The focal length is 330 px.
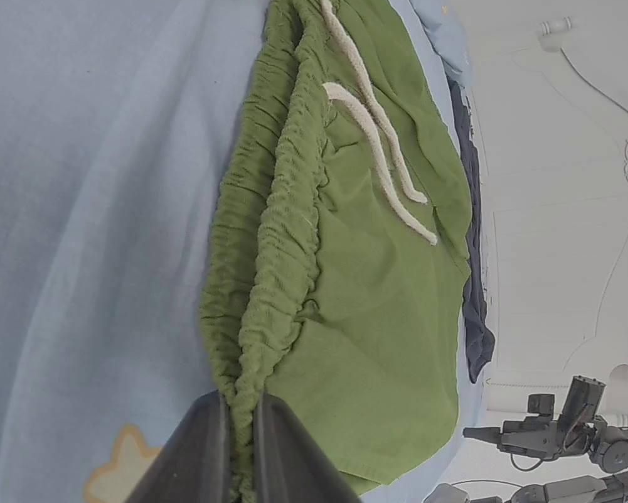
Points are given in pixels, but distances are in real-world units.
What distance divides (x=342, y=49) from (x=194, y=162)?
10.9cm

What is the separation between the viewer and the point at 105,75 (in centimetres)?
7.4

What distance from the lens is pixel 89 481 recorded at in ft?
0.212

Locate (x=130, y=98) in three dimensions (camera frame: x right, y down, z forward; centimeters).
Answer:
(-5.4, -4.7, 8.2)

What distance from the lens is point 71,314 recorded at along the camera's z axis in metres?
0.066

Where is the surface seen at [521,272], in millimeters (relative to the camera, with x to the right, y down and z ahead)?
(643, 70, 956)

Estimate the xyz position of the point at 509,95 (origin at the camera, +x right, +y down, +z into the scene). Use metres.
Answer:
(0.771, -0.567, 1.105)

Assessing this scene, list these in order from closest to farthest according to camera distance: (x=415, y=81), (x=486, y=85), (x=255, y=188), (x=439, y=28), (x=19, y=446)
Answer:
(x=19, y=446)
(x=255, y=188)
(x=415, y=81)
(x=439, y=28)
(x=486, y=85)

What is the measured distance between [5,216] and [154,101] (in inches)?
2.30

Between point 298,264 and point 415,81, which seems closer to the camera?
point 298,264

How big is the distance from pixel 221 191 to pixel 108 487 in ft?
0.331

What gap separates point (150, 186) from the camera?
89mm

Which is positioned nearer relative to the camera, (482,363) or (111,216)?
(111,216)

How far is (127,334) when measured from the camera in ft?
0.262

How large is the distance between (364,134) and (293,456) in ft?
0.484

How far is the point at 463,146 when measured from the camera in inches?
30.11

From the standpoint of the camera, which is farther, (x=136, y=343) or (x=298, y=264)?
(x=298, y=264)

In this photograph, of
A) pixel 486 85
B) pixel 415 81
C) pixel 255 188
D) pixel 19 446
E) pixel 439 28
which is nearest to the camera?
pixel 19 446

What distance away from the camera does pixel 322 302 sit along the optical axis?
0.130 meters

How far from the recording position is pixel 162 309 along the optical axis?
9.1 cm

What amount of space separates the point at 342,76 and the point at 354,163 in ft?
0.160

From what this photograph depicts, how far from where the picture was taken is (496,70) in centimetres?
115.5
